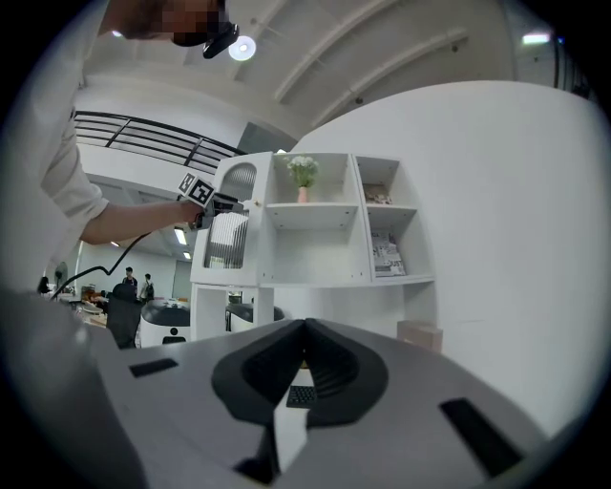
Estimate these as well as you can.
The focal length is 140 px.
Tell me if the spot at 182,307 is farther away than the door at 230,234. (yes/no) Yes
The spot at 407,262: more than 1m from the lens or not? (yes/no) No
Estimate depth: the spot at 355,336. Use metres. 0.077m
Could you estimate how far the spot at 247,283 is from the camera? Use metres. 0.468m
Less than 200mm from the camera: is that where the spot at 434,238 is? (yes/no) No
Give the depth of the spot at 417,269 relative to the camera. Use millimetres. 541mm
